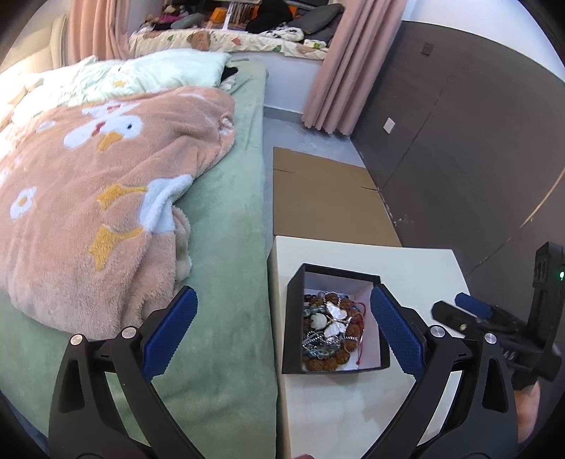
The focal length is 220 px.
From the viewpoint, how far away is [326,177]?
1.249m

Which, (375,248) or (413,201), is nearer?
(375,248)

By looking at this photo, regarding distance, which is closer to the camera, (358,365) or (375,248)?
(358,365)

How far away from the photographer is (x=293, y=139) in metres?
1.455

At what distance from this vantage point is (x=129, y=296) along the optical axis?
0.171 meters

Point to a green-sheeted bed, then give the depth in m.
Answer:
(226, 247), 0.290 m

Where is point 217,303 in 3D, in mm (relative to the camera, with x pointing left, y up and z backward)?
(77, -91, -239)

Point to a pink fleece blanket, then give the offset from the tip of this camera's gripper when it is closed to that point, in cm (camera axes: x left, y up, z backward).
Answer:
(106, 198), offset (19.9, 6.7, -5.4)

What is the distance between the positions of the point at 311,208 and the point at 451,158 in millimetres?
742

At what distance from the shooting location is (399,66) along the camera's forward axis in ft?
3.332

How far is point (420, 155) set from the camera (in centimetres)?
94.4

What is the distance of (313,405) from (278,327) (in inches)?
4.31

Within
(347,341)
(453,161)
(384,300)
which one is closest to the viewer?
(384,300)

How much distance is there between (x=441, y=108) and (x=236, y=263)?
1.183 metres

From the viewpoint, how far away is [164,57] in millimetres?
530

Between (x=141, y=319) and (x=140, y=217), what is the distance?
111 millimetres

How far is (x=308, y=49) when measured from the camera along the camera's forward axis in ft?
3.801

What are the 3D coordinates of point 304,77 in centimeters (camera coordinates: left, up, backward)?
(-16.0, 111.0, -133.6)

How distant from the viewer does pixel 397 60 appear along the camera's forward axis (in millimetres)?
1029
